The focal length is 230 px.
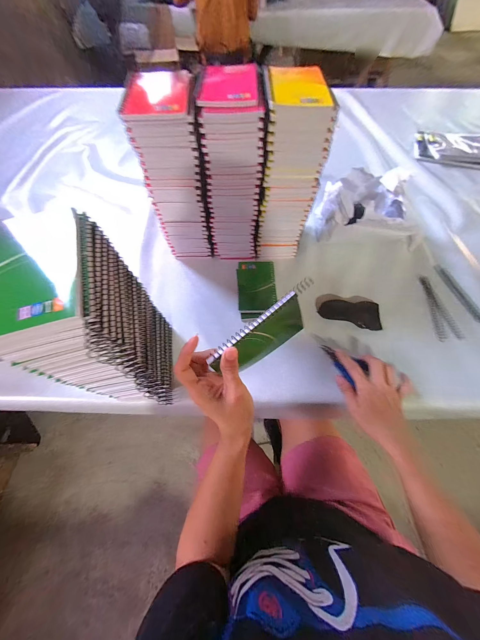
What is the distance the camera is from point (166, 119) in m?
0.303

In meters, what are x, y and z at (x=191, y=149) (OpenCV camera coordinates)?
(-0.072, -0.250, 0.339)

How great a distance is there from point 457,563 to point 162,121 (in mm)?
650

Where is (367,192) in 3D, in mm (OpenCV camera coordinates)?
(302, -302, 548)

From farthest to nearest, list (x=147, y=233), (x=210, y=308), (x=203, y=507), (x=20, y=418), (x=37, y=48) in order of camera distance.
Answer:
(x=37, y=48), (x=20, y=418), (x=147, y=233), (x=210, y=308), (x=203, y=507)

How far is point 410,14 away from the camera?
1.372m

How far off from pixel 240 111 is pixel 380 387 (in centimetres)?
43.5

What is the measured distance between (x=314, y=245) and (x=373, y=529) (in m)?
0.551

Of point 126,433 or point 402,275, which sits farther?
point 126,433

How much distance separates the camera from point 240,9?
4.151 ft

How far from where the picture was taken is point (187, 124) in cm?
30.6

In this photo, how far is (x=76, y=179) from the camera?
690mm

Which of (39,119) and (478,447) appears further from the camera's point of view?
(478,447)

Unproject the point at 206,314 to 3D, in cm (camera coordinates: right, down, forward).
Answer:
(-6.9, -1.1, 47.2)

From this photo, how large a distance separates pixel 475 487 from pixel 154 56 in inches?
106.83

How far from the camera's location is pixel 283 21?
129.3 cm

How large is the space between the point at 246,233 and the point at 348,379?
1.097 feet

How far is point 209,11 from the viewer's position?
1302 millimetres

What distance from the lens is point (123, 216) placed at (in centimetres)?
71.8

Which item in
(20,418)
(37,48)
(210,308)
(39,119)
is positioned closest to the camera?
(210,308)

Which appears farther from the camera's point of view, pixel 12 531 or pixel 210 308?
pixel 12 531

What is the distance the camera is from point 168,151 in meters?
0.340

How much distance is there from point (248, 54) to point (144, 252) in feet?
5.676
